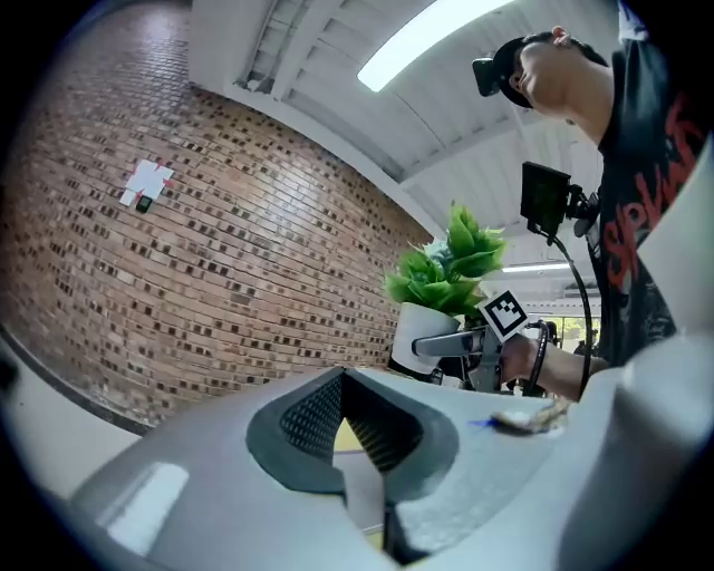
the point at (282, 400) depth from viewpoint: 60 mm
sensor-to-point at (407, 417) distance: 56 mm
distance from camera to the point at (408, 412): 57 mm
